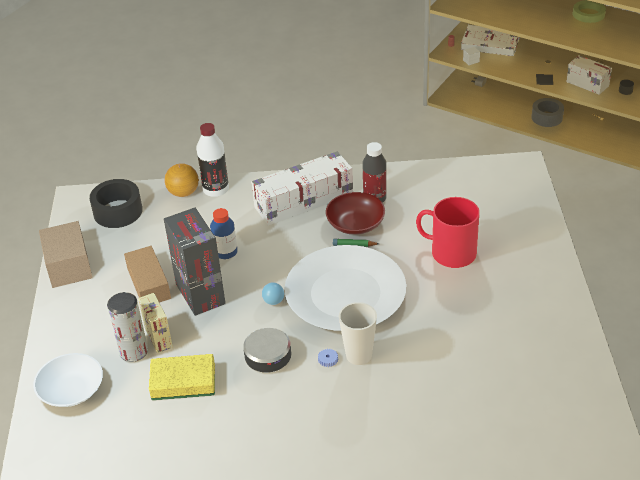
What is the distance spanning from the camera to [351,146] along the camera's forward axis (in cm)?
382.5

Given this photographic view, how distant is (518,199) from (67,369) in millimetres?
975

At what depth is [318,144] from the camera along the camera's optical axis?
12.605 feet

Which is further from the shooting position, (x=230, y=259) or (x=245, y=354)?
(x=230, y=259)

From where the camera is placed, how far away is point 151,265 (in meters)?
2.10

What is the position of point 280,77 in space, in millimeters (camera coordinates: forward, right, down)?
(4168, -152, -625)

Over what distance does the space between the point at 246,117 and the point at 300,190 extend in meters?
1.81

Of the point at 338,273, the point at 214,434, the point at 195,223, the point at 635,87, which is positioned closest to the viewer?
the point at 214,434

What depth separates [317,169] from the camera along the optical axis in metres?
2.25

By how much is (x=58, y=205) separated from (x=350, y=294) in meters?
0.69

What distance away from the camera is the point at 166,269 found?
2.15m

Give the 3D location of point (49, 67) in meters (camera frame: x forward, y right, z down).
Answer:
(4.296, -1.072, -0.683)

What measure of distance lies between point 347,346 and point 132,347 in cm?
38.6

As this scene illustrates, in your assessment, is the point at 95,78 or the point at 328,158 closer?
the point at 328,158

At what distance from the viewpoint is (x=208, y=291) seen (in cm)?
203.1

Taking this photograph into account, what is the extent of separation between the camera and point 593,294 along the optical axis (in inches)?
127.30

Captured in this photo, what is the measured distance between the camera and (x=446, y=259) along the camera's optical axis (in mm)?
2109
